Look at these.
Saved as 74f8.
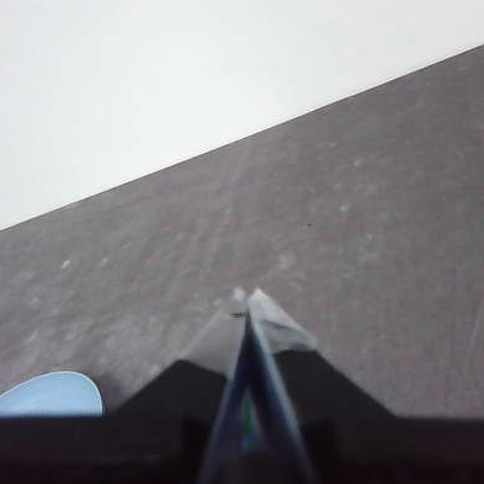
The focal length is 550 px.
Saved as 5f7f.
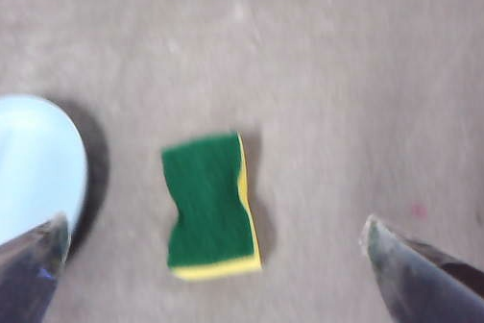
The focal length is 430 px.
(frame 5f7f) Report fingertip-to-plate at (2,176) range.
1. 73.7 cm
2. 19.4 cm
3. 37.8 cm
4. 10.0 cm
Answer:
3
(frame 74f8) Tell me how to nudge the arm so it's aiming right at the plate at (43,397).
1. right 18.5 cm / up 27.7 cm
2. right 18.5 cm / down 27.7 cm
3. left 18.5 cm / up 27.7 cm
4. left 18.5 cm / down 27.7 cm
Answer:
4
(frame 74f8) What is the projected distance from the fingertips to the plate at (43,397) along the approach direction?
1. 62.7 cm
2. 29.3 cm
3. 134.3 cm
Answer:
2
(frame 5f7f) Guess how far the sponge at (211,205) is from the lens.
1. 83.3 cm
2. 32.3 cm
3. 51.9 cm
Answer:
2
